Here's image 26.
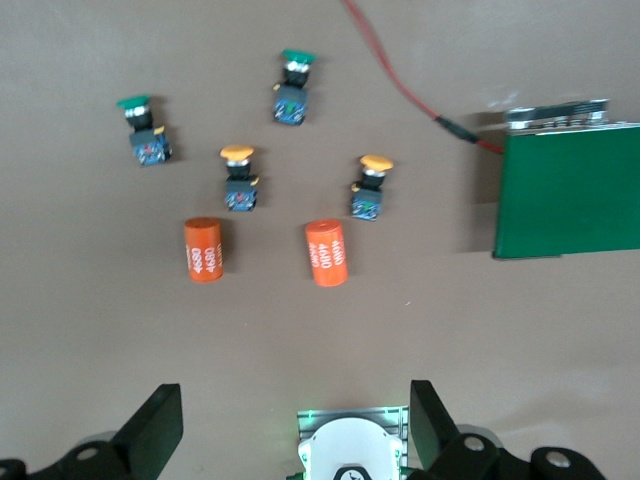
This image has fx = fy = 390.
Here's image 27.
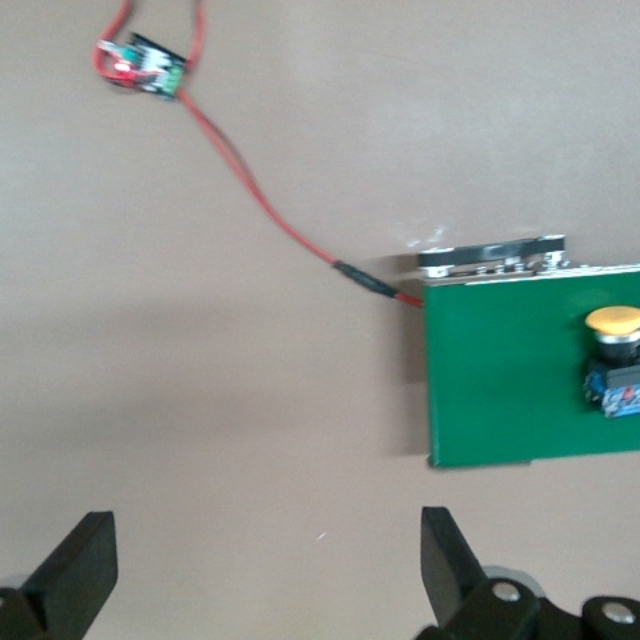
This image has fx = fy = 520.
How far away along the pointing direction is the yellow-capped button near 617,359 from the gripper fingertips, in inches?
8.5 in
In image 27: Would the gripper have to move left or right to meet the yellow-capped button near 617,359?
Right
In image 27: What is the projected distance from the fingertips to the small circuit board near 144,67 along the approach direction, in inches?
10.4 in
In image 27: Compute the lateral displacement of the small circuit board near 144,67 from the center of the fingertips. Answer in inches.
Left by 4.6 in
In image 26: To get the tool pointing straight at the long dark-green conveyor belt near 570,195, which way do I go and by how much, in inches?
Right by 11.6 in / up by 3.7 in
